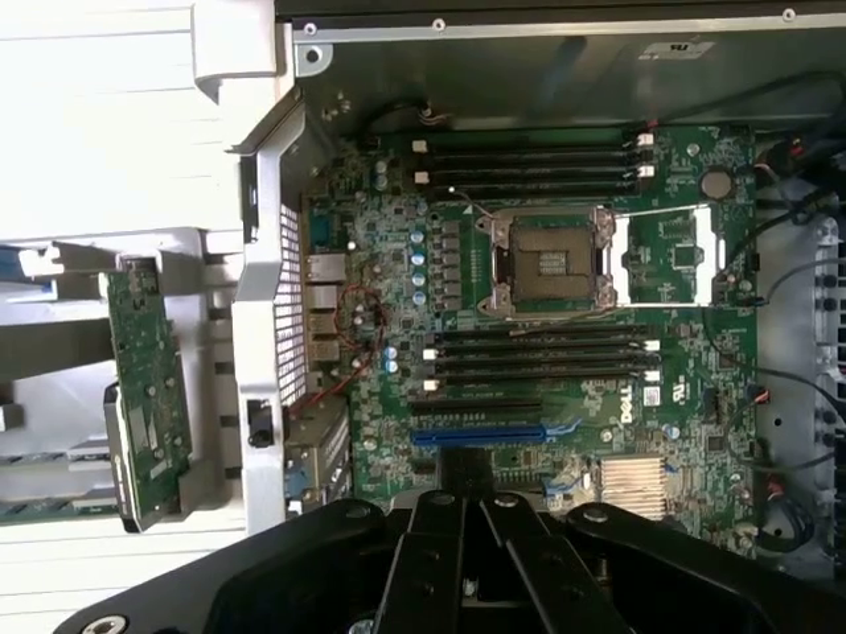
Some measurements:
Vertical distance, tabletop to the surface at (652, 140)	2.4 centimetres
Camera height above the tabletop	37.2 centimetres
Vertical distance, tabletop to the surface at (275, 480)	16.4 centimetres
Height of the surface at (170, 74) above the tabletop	0.0 centimetres
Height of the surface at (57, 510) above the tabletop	2.7 centimetres
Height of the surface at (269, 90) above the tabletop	16.4 centimetres
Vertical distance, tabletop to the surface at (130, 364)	7.3 centimetres
